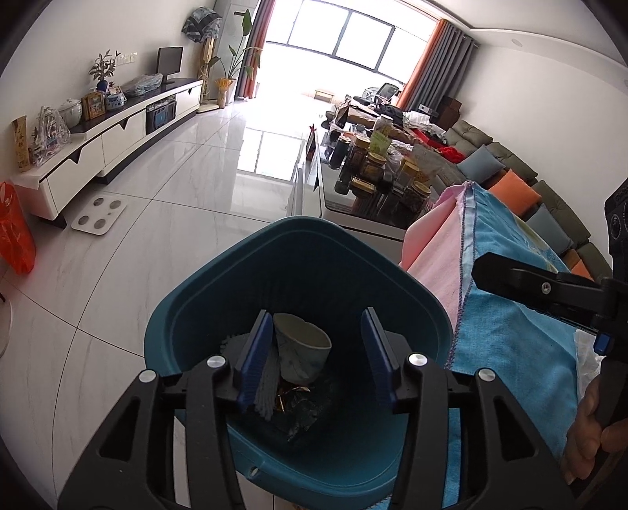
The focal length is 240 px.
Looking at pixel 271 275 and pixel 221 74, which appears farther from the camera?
pixel 221 74

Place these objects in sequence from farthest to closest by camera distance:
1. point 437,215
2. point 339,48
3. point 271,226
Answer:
point 339,48 > point 437,215 > point 271,226

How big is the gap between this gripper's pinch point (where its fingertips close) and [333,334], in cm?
15.0

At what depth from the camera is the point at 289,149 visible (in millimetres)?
2011

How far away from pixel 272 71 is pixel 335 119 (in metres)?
3.494

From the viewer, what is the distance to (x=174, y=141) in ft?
5.188

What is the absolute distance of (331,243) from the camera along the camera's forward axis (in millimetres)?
225

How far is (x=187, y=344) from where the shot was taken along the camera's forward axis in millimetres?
143

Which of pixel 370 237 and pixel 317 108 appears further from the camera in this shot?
pixel 317 108

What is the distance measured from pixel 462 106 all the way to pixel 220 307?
12.833 ft

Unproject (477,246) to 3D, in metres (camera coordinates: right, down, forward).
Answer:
(0.163, -0.006, 0.206)

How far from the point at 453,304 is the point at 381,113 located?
2.890 metres

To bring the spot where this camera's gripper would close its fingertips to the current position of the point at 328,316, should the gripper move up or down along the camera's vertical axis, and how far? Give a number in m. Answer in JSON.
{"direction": "down", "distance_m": 0.036}

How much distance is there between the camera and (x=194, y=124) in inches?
74.67

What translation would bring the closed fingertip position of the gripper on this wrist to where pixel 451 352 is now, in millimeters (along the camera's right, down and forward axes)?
(89, 30, 0)

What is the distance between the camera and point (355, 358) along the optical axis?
0.266 meters

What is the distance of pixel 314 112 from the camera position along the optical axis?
10.629 ft

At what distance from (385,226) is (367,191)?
0.584 ft

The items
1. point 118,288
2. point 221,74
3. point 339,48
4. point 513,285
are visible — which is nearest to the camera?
point 513,285

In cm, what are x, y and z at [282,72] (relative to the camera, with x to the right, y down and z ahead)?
(-66.0, -341.1, 360.1)

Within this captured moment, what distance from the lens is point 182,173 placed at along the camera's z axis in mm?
1323

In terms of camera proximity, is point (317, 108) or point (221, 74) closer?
point (221, 74)

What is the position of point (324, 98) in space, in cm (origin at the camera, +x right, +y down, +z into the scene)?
(13.5, -294.5, 394.6)

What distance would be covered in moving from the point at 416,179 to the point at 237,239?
0.881m

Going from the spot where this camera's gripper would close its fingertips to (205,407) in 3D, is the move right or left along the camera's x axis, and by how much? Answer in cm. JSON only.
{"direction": "left", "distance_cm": 3.0}

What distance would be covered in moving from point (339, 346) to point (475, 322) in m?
0.169

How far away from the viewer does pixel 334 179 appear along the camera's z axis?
3.155 ft
